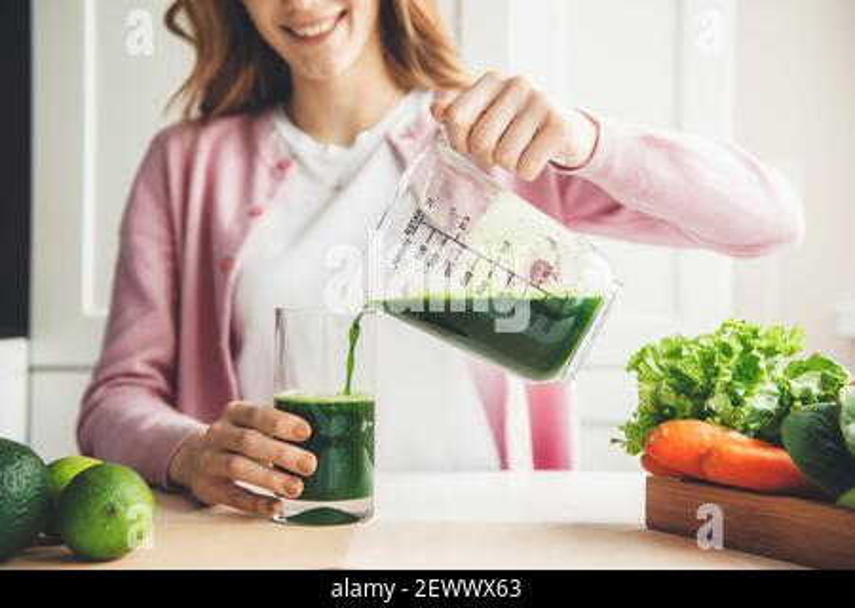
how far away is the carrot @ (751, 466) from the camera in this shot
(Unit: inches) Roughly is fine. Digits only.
36
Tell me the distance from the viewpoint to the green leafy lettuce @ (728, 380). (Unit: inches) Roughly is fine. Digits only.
37
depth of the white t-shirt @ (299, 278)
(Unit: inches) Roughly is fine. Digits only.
54
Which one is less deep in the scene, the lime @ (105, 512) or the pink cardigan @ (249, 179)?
lime
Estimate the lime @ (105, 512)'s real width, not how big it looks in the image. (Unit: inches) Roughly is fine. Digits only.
2
